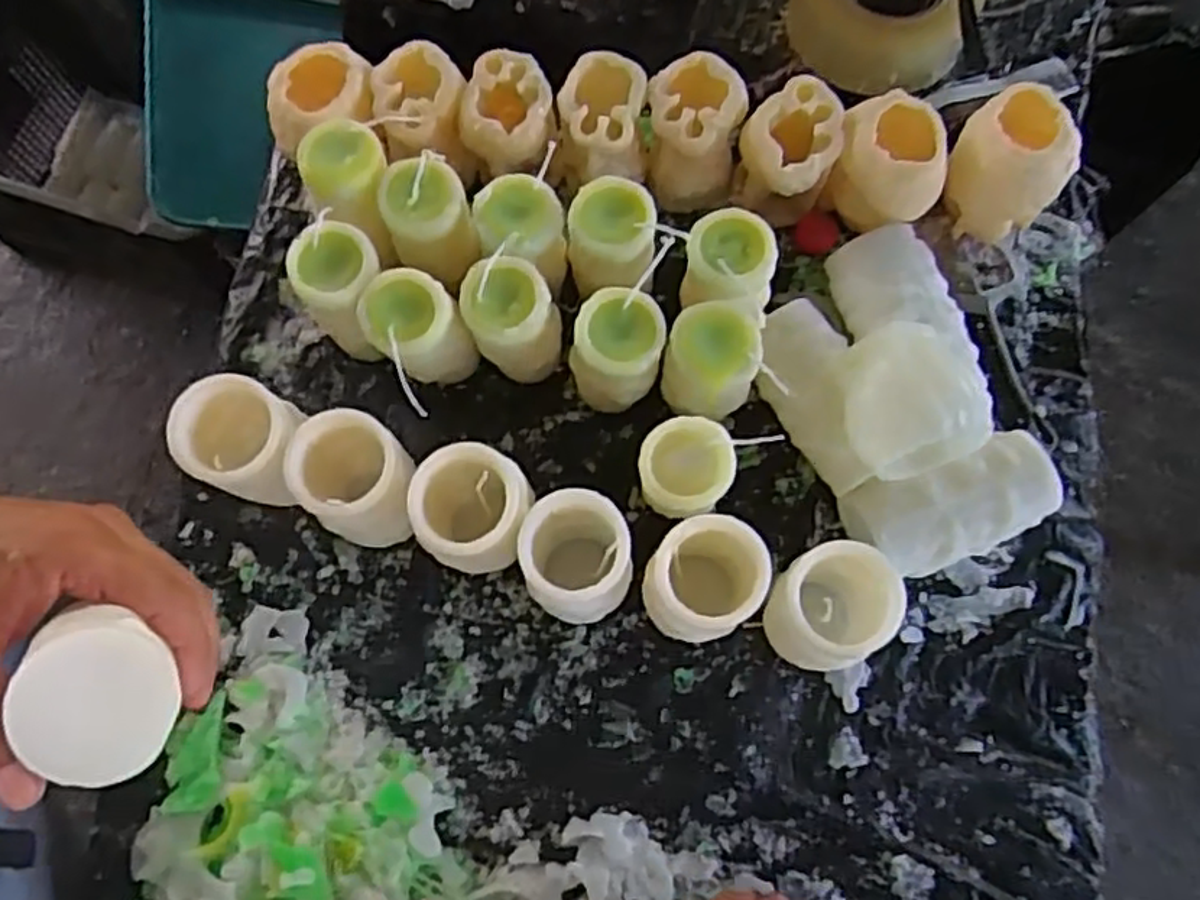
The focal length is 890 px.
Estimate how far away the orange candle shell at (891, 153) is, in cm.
59.3
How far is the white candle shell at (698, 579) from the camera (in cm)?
50.8
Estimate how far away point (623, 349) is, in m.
0.524
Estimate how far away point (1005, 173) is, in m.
0.560
